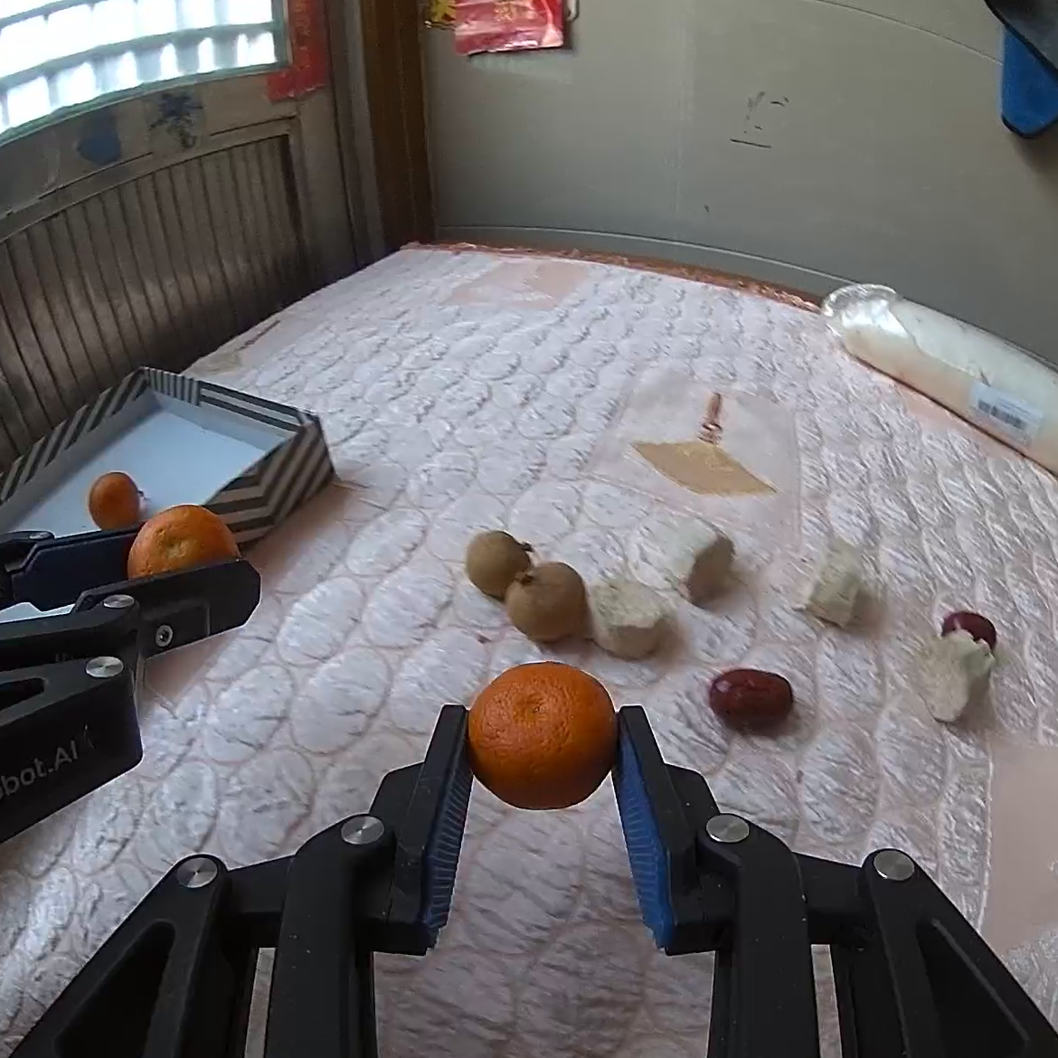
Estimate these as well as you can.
Question: For someone being photographed and looking back at this camera, is the smaller orange at (188,533) on their left or right?
Answer: Right

Question: Splitting the photo down the middle, which half would be wrong to throw away if the smaller orange at (188,533) is needed, right or left?
Answer: Left

